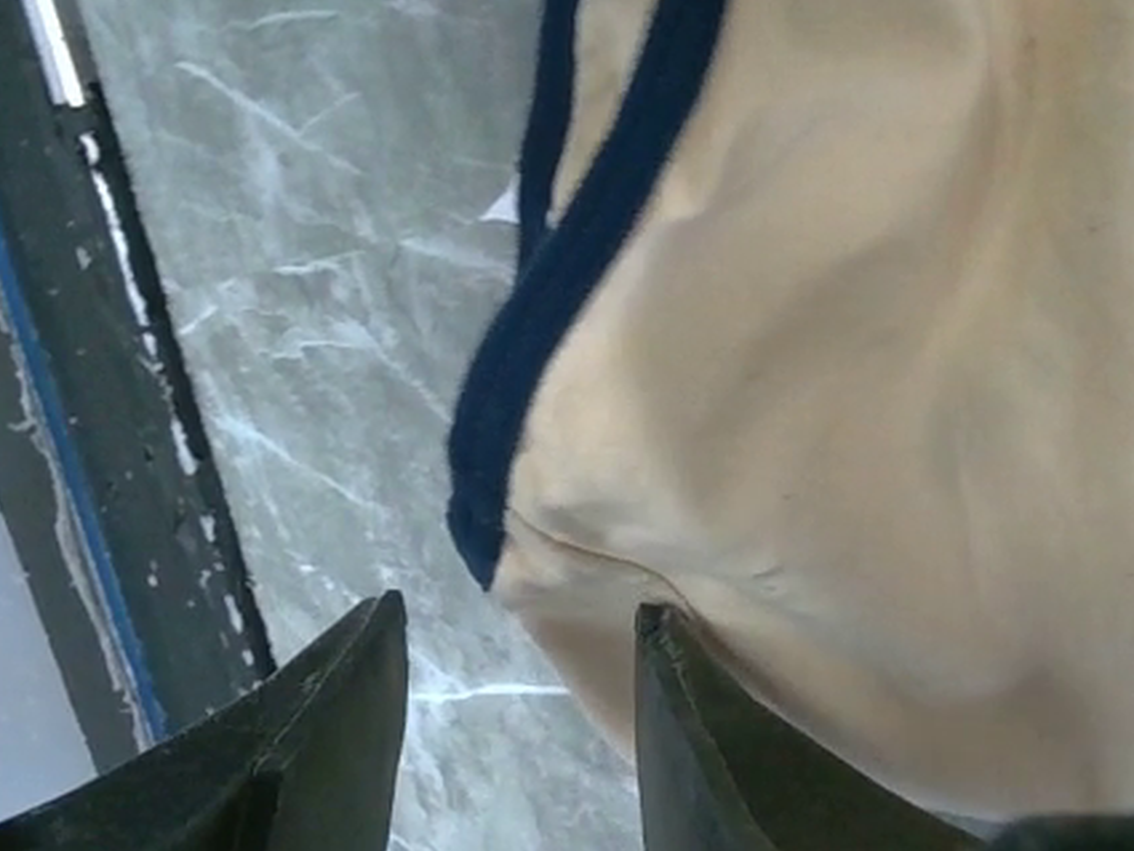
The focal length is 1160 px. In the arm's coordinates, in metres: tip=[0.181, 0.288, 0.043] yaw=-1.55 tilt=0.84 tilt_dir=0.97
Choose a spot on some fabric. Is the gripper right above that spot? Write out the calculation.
Fabric: pixel (1073, 356)
Going straight down, the gripper lands at: (557, 602)
Error right in the picture ≈ 0.058 m
Error up in the picture ≈ 0.047 m
Picture right, in the arm's axes = (cos(yaw), sin(yaw)) = (cos(-1.55), sin(-1.55)) = (0.021, -1.000)
Picture up, in the arm's axes = (-sin(yaw), cos(yaw)) = (1.000, 0.021)
Move = error right * picture right + error up * picture up = 0.058 * (0.021, -1.000) + 0.047 * (1.000, 0.021) = (0.048, -0.057) m
Target = tip + move = (0.181, 0.288) + (0.048, -0.057) = (0.229, 0.231) m
Length of the move = sqrt(0.048^2 + (-0.057)^2) = 0.075 m
Lined up (within 0.02 m)? 0.075 >= 0.02, so no
